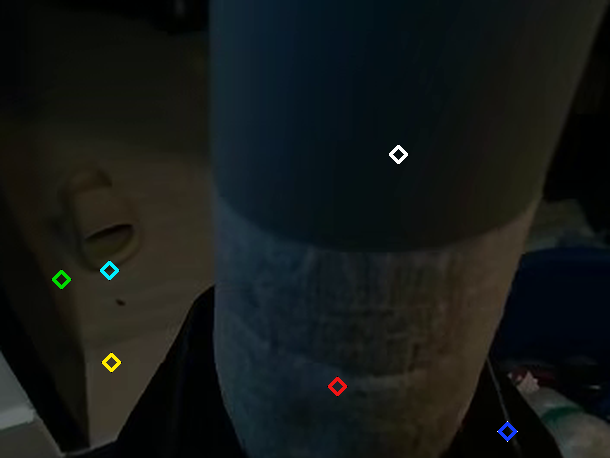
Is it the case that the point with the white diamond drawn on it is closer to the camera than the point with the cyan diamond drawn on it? yes
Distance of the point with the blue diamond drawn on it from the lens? The point with the blue diamond drawn on it sits about 2.7 in away.
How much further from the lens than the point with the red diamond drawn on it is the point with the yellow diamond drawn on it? 32.9 in more distance.
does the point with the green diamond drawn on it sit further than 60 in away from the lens no
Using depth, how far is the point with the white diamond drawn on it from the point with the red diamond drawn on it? Straight line: 0.8 in.
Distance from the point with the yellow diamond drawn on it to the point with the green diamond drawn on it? My estimate is 7.1 in.
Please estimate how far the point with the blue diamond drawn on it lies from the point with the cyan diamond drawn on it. Just about 38.9 in.
